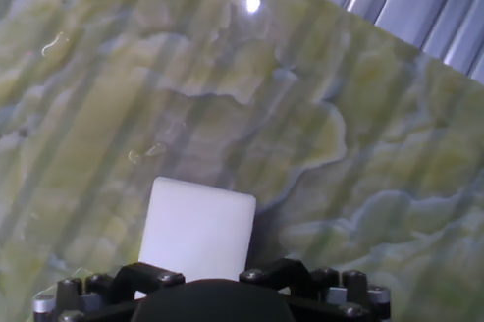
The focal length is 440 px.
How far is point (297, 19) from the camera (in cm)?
32.2
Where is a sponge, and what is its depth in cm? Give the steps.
Position in the image: (199, 226)
Edges: (146, 222), (249, 243)
Size in pixels = sqrt((249 - 146)^2 + (243 - 222)^2) = 105 px
Real size ≈ 6.8 cm
Depth = focal length * real size / size in pixels = 440 * 6.8 / 105 = 28.5 cm
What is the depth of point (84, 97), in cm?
31.8
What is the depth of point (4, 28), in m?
0.319
